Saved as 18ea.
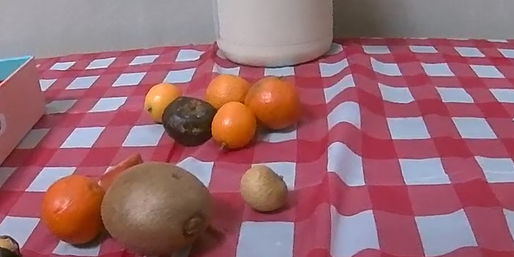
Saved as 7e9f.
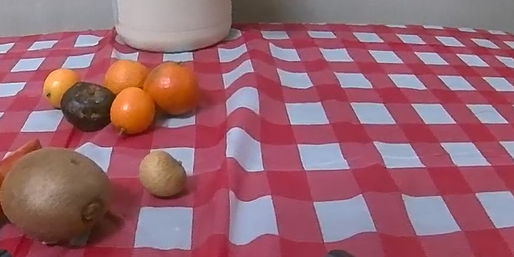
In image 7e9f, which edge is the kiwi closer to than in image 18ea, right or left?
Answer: left
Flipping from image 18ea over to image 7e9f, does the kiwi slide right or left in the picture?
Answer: left
